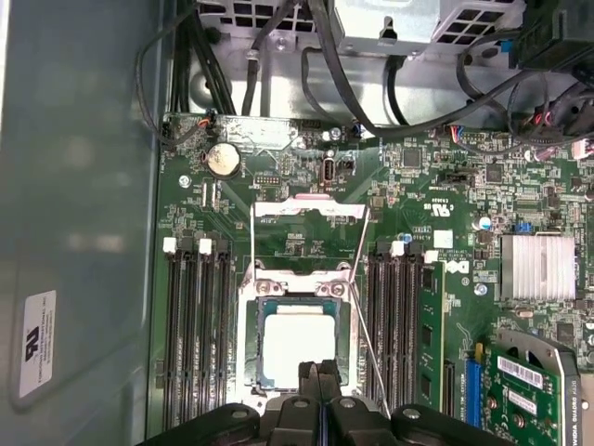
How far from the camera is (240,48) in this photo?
25.5 centimetres

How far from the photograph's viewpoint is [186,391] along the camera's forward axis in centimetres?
22.2

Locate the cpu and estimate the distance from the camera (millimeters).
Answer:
(297,346), 222 millimeters

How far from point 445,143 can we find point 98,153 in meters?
0.207

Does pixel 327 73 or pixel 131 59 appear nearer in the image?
pixel 131 59

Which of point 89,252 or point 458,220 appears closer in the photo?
point 89,252

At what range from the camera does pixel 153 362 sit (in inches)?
8.73

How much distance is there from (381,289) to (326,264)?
39 mm

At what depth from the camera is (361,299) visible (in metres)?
0.235

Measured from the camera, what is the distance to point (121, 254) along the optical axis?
182mm

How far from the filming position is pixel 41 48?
0.376ft

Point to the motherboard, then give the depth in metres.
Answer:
(278, 177), 0.236 metres

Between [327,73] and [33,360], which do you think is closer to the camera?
[33,360]

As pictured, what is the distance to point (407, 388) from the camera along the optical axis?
233mm

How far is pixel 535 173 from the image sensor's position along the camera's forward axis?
25.1 centimetres

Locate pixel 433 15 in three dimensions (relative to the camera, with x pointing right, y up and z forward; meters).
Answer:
(0.062, 0.094, 0.163)

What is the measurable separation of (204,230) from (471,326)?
184 mm

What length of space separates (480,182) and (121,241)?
0.735 feet

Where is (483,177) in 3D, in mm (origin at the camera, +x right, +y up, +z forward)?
(127, 33, 247)
